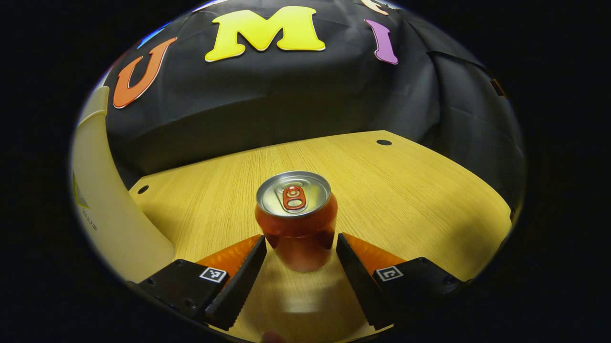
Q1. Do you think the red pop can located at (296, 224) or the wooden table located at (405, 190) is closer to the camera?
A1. The red pop can

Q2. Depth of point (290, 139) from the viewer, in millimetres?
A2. 485 mm

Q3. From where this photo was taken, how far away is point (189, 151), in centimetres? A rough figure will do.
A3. 38 cm

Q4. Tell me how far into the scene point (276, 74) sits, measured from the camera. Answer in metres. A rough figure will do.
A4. 0.33 m

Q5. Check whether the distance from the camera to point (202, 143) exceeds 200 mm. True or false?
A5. True

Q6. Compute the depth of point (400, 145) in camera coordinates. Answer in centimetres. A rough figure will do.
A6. 42 cm

